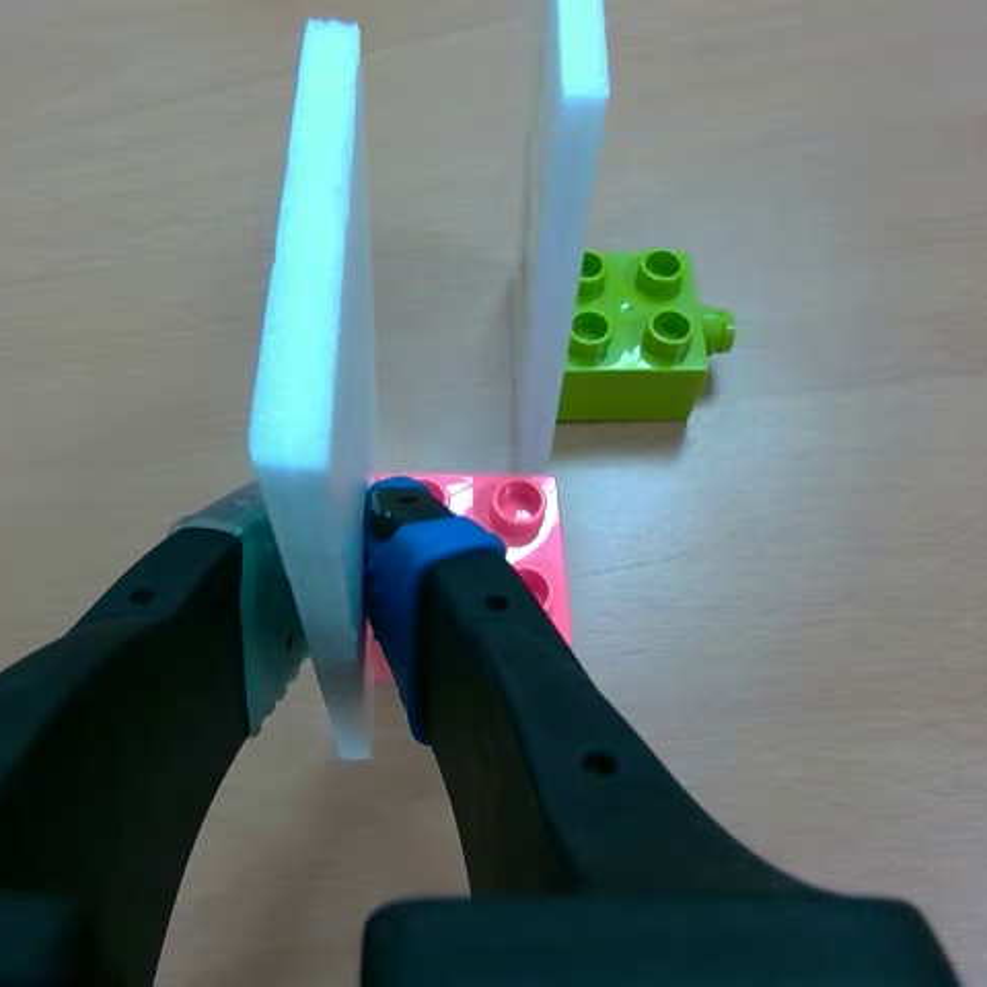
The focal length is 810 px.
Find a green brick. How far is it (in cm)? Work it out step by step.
Position in the image: (642, 344)
Edge pixels: (639, 420), (665, 251)
Apparent size = √((665 − 639)² + (420 − 251)²) = 171 px
True size ≈ 3.7 cm
Depth = focal length × true size / apparent size = 810 × 3.7 / 171 = 17.5 cm
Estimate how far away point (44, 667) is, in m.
0.075
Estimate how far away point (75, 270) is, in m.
0.221
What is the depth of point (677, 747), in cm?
15.2
